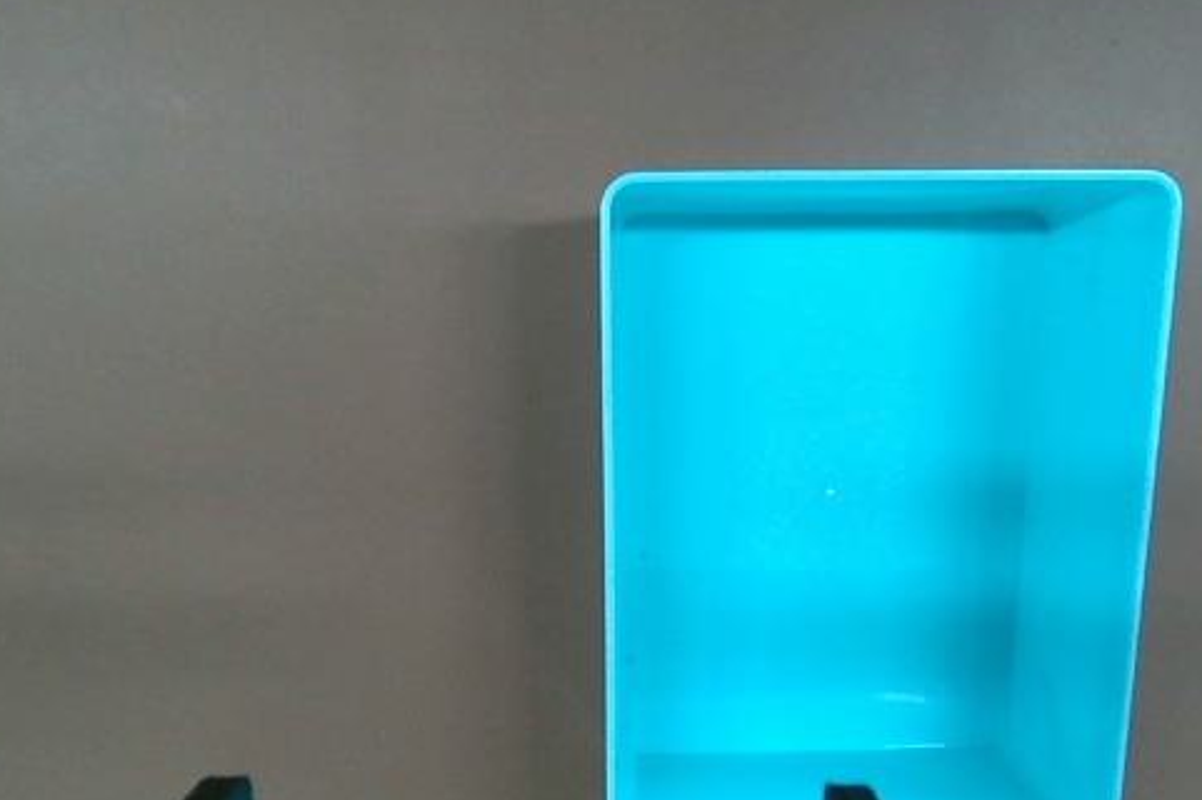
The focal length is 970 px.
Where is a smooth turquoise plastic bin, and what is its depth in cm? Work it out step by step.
Pixel: (885, 381)
Endpoints: (606, 525), (1149, 521)
Apparent size = √((1149 − 606)² + (525 − 521)²) = 543 px
True size ≈ 25.6 cm
Depth = focal length × true size / apparent size = 970 × 25.6 / 543 = 45.7 cm
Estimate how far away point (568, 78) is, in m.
0.476
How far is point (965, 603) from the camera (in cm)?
52.6
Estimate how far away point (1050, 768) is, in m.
0.486
